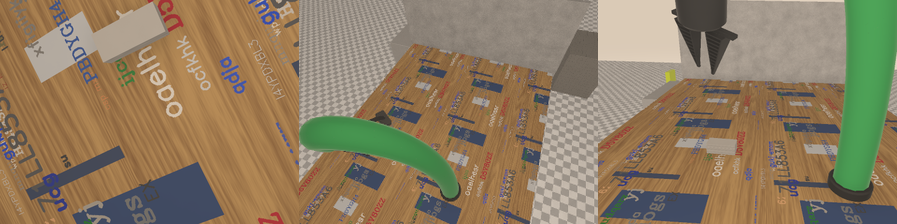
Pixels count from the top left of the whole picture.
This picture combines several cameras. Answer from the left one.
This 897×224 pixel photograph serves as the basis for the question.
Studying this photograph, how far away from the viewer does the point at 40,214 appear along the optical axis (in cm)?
43.3

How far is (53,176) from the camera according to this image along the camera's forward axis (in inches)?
16.58

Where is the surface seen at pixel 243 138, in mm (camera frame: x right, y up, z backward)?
(105, -29, -362)

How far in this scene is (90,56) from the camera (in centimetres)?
38.9

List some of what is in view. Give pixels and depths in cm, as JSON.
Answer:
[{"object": "block", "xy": [130, 34], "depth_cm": 34.6}]

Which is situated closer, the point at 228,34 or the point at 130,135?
the point at 228,34

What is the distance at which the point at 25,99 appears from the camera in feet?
1.365

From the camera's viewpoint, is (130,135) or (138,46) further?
(130,135)

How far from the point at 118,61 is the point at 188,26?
3.57 inches

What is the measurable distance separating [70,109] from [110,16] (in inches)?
4.99

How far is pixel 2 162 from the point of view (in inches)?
17.17

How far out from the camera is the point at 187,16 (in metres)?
0.358

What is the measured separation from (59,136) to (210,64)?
0.210 meters

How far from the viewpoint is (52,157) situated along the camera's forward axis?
1.371 feet

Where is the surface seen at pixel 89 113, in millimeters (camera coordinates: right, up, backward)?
(-75, -1, -398)

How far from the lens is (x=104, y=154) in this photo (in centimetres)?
40.1

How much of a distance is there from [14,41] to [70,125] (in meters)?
0.132
